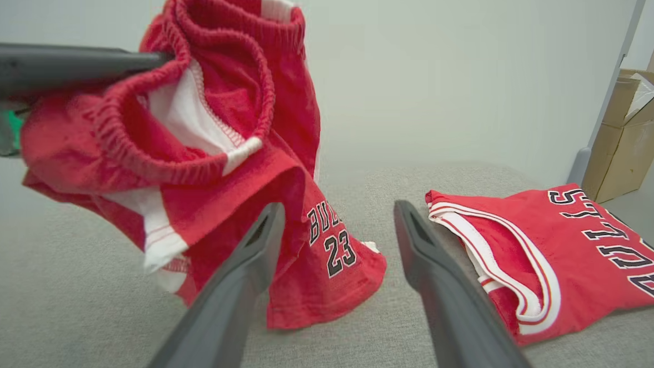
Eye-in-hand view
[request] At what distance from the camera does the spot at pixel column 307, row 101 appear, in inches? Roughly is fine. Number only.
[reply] 7
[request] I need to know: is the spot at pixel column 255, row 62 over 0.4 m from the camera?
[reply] Nope
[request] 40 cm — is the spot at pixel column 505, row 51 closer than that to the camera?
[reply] Nope
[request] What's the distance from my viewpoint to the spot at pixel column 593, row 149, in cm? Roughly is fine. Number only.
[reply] 86
